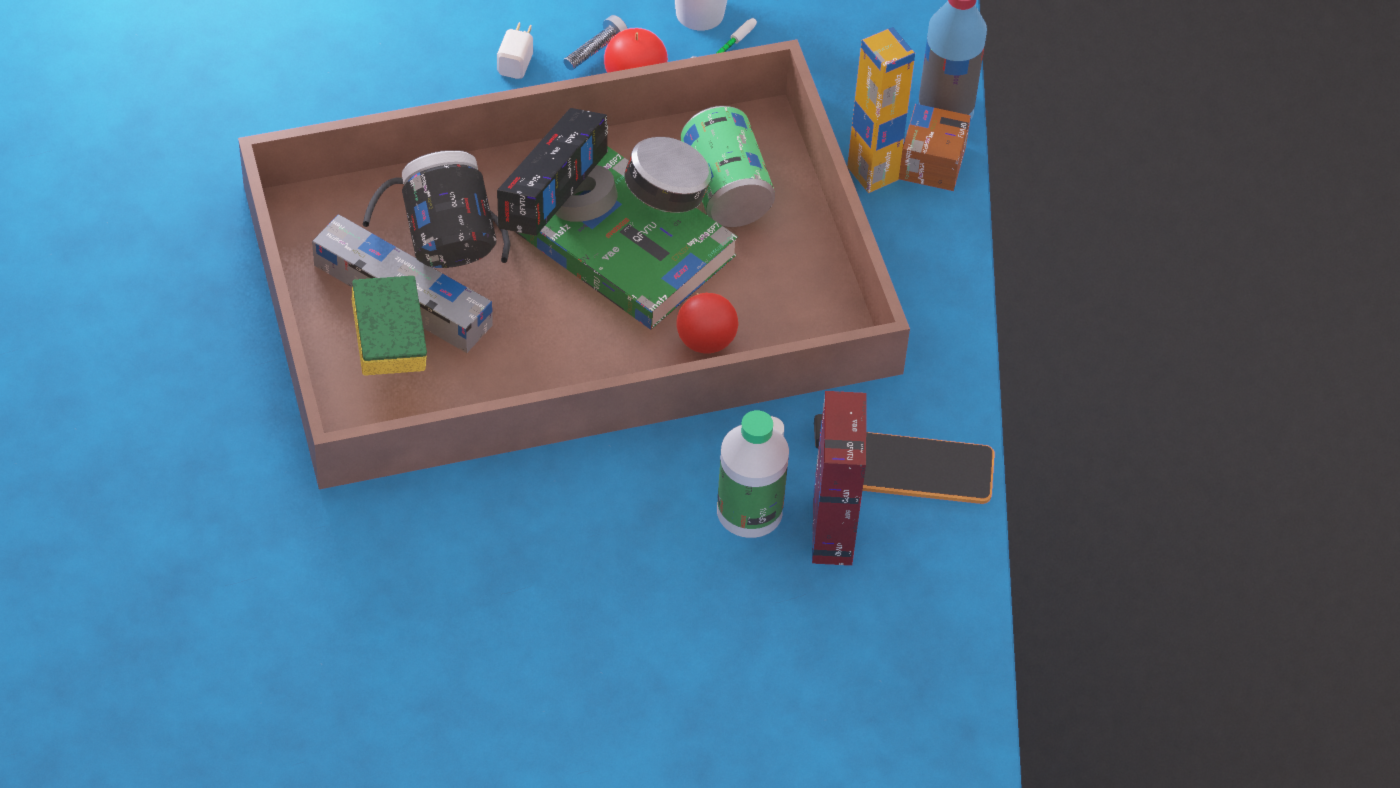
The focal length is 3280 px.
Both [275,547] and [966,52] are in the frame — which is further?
[966,52]

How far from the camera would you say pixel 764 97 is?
352.9 centimetres

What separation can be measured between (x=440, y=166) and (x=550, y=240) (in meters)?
0.15

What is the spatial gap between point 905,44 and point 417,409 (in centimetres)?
61.5

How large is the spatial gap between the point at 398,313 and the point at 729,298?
13.78 inches

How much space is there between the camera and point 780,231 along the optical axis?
3420 mm

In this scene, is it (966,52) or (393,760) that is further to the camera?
(966,52)

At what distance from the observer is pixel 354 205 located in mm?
3419

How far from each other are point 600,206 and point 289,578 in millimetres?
514

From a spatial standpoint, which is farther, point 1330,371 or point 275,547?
point 1330,371

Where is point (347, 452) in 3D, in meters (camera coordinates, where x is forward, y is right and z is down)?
(3.171, -0.341, 0.057)

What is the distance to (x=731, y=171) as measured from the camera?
11.041 feet

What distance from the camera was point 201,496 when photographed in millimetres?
3196

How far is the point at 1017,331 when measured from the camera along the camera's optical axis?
4126 millimetres

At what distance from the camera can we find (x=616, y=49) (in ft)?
11.46

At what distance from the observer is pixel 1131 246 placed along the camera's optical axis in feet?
13.83

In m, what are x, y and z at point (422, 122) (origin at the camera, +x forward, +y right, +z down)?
(3.413, -0.289, -0.283)
